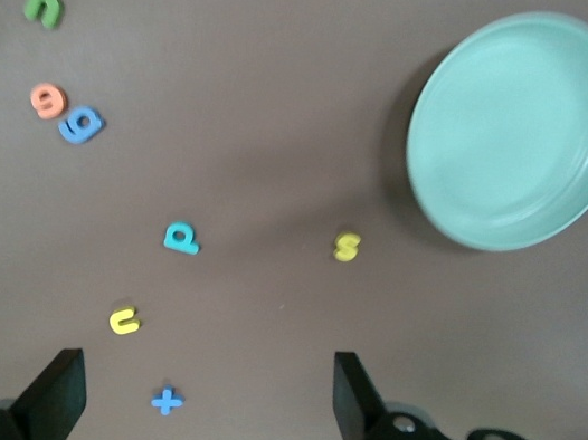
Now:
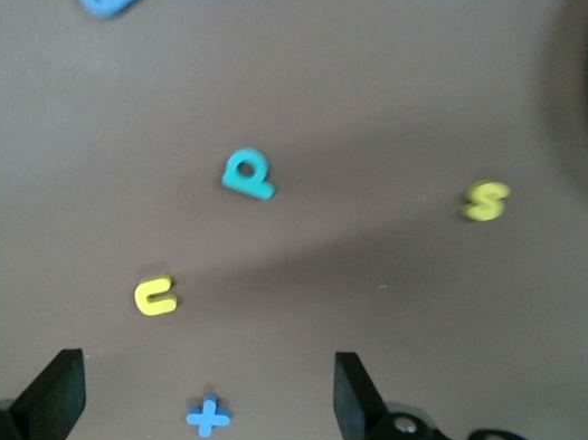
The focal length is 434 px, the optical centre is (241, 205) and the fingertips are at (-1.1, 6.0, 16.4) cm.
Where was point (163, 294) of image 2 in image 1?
[130, 319]
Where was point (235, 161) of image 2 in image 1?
[171, 230]
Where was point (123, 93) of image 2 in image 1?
[93, 190]
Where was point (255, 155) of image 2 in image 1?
[184, 226]
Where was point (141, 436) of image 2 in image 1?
[119, 417]
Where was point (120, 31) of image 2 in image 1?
[88, 151]
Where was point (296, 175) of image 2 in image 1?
[213, 237]
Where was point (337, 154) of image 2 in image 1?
[240, 222]
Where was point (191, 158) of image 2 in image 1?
[142, 229]
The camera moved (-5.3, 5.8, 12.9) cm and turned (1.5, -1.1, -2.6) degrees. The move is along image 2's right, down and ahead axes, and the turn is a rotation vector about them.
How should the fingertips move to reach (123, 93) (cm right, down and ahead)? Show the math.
Same point in image 1: (93, 190)
Lens distortion: small
Without the rotation = (93, 190) rotated by (-1.5, 1.1, 2.6) degrees = (103, 195)
Shift in y = 195 - 93 = 102 px
Pixels from centre = 195 - 205 = -10 px
Depth = (focal length * move down - pixels from centre * move ahead) / shift = (434 * 5.8 - (-10) * 12.9) / 102 = (2517.2 - (-129)) / 102 = 2646.2 / 102 = 25.9 cm
Right of the camera = (x - centre x) * depth / focal length = (123 - 241) * 25.9 / 434 = -7.0 cm
Down from the camera = (y - centre y) * depth / focal length = (93 - 205) * 25.9 / 434 = -6.7 cm
From the fingertips = (right, down, depth) - fingertips = (-7.0, -6.7, 25.9) - (-1.1, 6.0, 16.4) = (-5.9, -12.7, 9.5) cm
Between the fingers? no
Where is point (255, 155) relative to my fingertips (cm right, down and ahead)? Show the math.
Same point in image 1: (184, 226)
Lens distortion: small
Without the rotation = (184, 226) rotated by (-1.5, 1.1, 2.6) degrees = (191, 235)
Shift in y = 235 - 155 = 80 px
Pixels from centre = 235 - 205 = 30 px
Depth = (focal length * move down - pixels from centre * move ahead) / shift = (434 * 5.8 - 30 * 12.9) / 80 = (2517.2 - 387) / 80 = 2130.2 / 80 = 26.6 cm
Right of the camera = (x - centre x) * depth / focal length = (255 - 241) * 26.6 / 434 = 0.9 cm
Down from the camera = (y - centre y) * depth / focal length = (155 - 205) * 26.6 / 434 = -3.1 cm
From the fingertips = (right, down, depth) - fingertips = (0.9, -3.1, 26.6) - (-1.1, 6.0, 16.4) = (2.0, -9.1, 10.2) cm
Between the fingers? no
